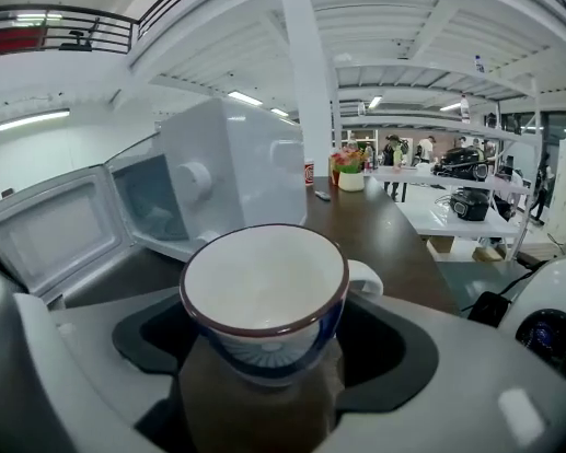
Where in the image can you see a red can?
[309, 174]

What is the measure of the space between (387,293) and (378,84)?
185.6cm

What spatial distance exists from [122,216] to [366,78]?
1.82m

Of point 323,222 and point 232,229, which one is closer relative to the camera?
point 232,229

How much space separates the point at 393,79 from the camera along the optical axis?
0.97 metres

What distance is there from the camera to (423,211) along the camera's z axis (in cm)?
137.9

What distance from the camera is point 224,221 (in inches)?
6.09

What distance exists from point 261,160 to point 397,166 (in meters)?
1.26

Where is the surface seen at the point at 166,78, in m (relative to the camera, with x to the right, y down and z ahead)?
(-1.854, -2.384, 1.704)

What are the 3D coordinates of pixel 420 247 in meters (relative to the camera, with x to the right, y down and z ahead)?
(0.283, 0.048, 0.291)

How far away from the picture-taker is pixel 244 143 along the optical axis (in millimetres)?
138

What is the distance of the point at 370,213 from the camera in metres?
0.46

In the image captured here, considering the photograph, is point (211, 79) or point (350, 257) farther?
point (211, 79)

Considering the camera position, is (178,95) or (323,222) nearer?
(323,222)

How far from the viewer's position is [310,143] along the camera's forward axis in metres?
1.04

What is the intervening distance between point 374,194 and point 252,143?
0.62m

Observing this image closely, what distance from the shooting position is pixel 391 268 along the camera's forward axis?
0.26 m

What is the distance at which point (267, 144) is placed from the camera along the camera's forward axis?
0.18 meters
